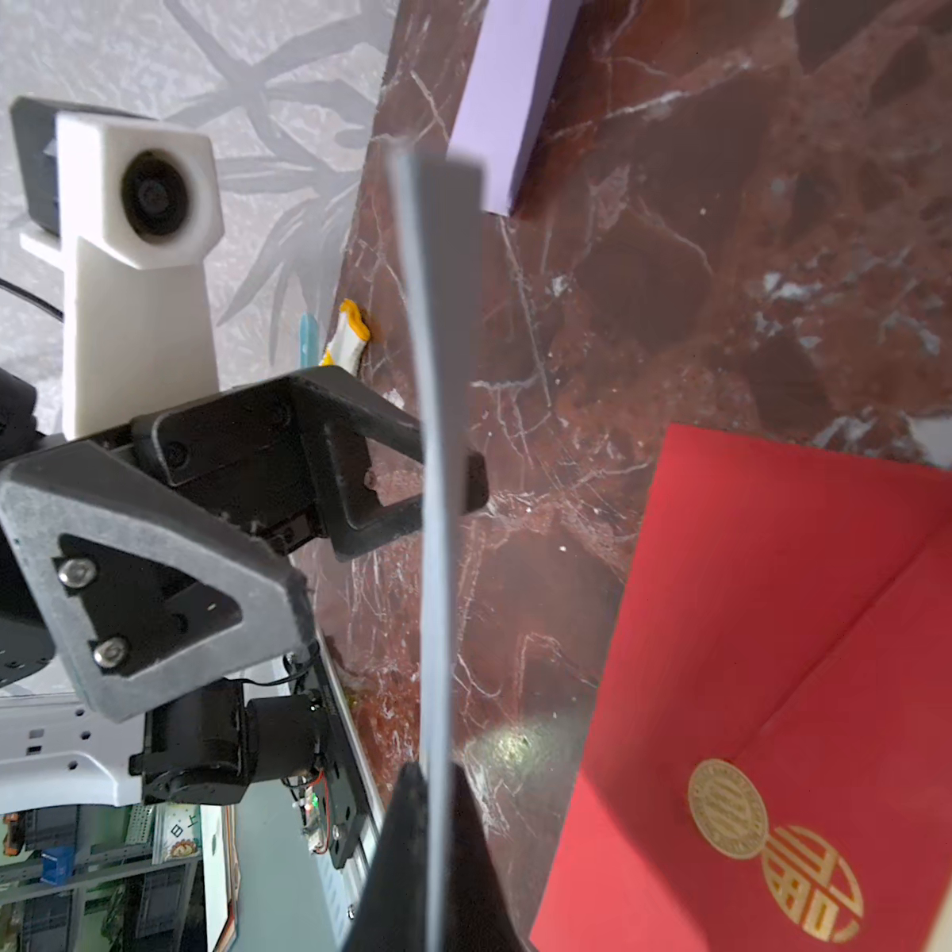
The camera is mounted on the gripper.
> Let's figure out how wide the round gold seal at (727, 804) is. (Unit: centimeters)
That'd be about 2.4 centimeters.
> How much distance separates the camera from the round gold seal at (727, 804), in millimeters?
About 173 millimeters.
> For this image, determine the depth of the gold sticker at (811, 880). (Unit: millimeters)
About 150 millimeters from the camera.
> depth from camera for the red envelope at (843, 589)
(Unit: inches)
Depth: 6.0 inches.
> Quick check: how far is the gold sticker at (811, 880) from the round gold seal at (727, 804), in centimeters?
Around 2.6 centimeters.
